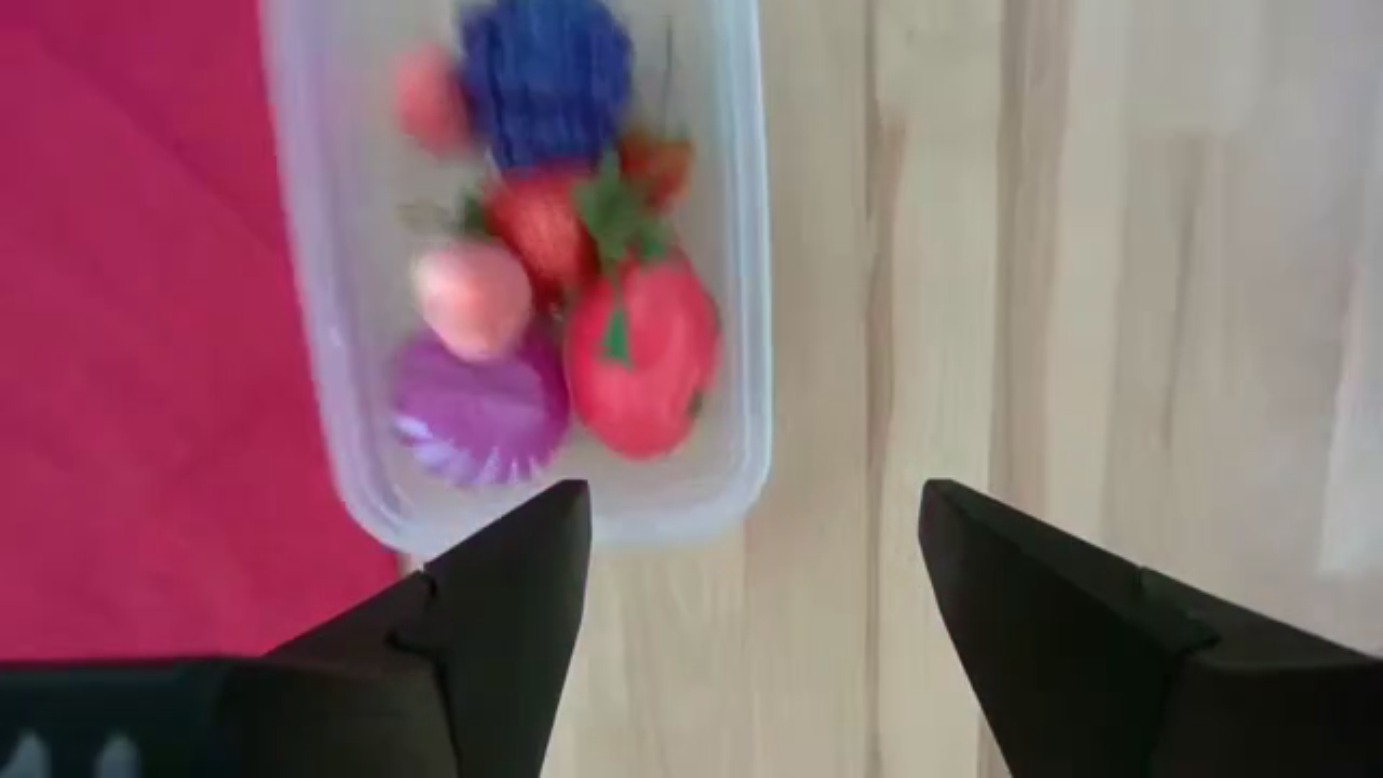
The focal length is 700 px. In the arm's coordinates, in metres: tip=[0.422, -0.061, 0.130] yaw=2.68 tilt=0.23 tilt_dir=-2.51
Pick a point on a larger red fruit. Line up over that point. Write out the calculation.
Larger red fruit: pixel (640, 346)
Going straight down, the gripper lands at: (698, 411)
Offset right in the picture ≈ -0.017 m
Offset up in the picture ≈ 0.020 m
Picture right, in the arm's axes = (cos(yaw), sin(yaw)) = (cos(2.68), sin(2.68)) = (-0.895, 0.445)
Picture up, in the arm's axes = (-sin(yaw), cos(yaw)) = (-0.445, -0.895)
Move = offset right × picture right + offset up × picture up = -0.017 × (-0.895, 0.445) + 0.020 × (-0.445, -0.895) = (0.006, -0.025) m
New position = tip + move = (0.422, -0.061) + (0.006, -0.025) = (0.428, -0.086) m
Distance to move = √(0.006² + (-0.025)²) = 0.026 m
Lined up already (within 0.02 m)? 0.026 ≥ 0.02, so no
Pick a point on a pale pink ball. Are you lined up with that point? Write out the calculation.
Pale pink ball: pixel (472, 288)
Going straight down, the gripper lands at: (698, 411)
Offset right in the picture ≈ -0.058 m
Offset up in the picture ≈ 0.036 m
Picture right, in the arm's axes = (cos(yaw), sin(yaw)) = (cos(2.68), sin(2.68)) = (-0.895, 0.445)
Picture up, in the arm's axes = (-sin(yaw), cos(yaw)) = (-0.445, -0.895)
Move = offset right × picture right + offset up × picture up = -0.058 × (-0.895, 0.445) + 0.036 × (-0.445, -0.895) = (0.036, -0.058) m
New position = tip + move = (0.422, -0.061) + (0.036, -0.058) = (0.458, -0.119) m
Distance to move = √(0.036² + (-0.058)²) = 0.068 m
Lined up (within 0.02 m)? 0.068 ≥ 0.02, so no
